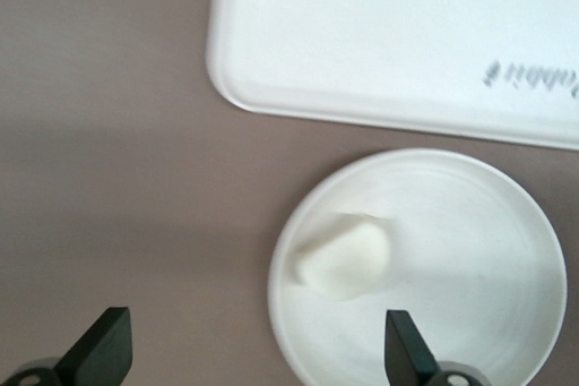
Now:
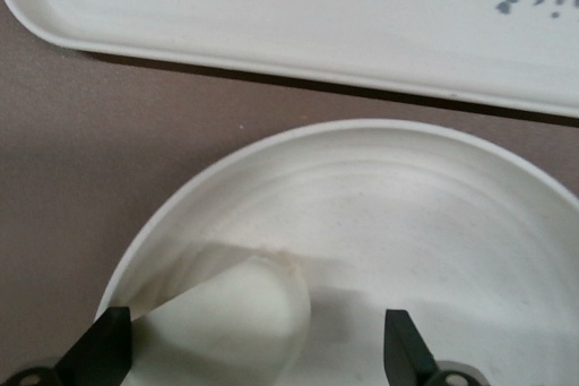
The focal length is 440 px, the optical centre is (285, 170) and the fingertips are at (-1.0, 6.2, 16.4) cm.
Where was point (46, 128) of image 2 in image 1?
[238, 152]
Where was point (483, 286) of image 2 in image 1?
[474, 232]
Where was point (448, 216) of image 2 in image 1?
[456, 196]
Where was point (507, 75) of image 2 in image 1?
[489, 119]
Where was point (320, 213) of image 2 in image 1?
[388, 195]
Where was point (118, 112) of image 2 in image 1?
[276, 143]
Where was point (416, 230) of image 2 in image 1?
[438, 203]
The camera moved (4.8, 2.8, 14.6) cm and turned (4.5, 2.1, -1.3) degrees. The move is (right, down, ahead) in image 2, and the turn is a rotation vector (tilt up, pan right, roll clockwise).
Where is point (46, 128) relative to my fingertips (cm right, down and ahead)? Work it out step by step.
Same point in image 1: (238, 152)
Lens distortion: small
Corrected for the turn = (238, 152) rotated by (-4.5, -2.1, 1.3) degrees = (222, 185)
Disparity in x = 222 − 46 = 176 px
Pixels from centre = 222 − 285 = -63 px
Depth = (focal length × move right − pixels from centre × move ahead) ÷ disparity = (440 × 4.8 − (-63) × 14.6) ÷ 176 = (2112 − (-919.8)) ÷ 176 = 3031.8 ÷ 176 = 17.2 cm
Right of the camera = (x − centre x) × depth ÷ focal length = (46 − 285) × 17.2 ÷ 440 = -9.3 cm
Down from the camera = (y − centre y) × depth ÷ focal length = (128 − 170) × 17.2 ÷ 440 = -1.6 cm
From the fingertips = (right, down, depth) − fingertips = (-9.3, -1.6, 17.2) − (-1.0, 6.2, 16.4) = (-8.3, -7.8, 0.8) cm
Between the fingers? no
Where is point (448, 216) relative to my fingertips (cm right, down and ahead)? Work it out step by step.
Same point in image 1: (456, 196)
Lens distortion: small
Corrected for the turn = (456, 196) rotated by (-4.5, -2.1, 1.3) degrees = (438, 234)
Disparity in y = 234 − 216 = 18 px
Pixels from centre = 234 − 170 = 64 px
Depth = (focal length × move down − pixels from centre × move ahead) ÷ disparity = (440 × 2.8 − 64 × 14.6) ÷ 18 = (1232 − 934.4) ÷ 18 = 297.6 ÷ 18 = 16.5 cm
Right of the camera = (x − centre x) × depth ÷ focal length = (448 − 285) × 16.5 ÷ 440 = 6.1 cm
Down from the camera = (y − centre y) × depth ÷ focal length = (216 − 170) × 16.5 ÷ 440 = 1.7 cm
From the fingertips = (right, down, depth) − fingertips = (6.1, 1.7, 16.5) − (-1.0, 6.2, 16.4) = (7.1, -4.5, 0.1) cm
Between the fingers? no
